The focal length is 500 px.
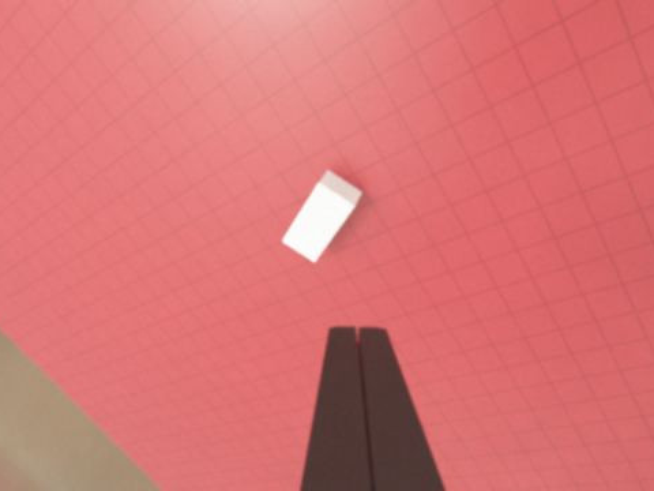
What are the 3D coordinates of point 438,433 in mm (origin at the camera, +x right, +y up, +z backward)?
(68, -114, -304)

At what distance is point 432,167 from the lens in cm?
21.4

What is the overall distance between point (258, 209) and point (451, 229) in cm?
9.6

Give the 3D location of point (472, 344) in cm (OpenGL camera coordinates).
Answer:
(7.5, -5.1, -26.0)

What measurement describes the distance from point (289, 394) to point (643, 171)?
0.772 ft

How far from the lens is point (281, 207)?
24.9cm

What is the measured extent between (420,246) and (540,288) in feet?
0.188

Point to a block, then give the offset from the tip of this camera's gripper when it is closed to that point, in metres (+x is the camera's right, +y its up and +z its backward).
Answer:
(322, 216), offset (-0.009, 0.035, -0.106)

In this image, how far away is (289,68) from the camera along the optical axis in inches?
8.24

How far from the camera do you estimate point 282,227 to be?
255 millimetres

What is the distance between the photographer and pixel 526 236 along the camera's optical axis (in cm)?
21.9

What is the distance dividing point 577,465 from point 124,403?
12.76 inches

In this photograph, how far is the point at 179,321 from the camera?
32.0 cm

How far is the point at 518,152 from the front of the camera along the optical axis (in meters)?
0.201

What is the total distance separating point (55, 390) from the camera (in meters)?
0.598
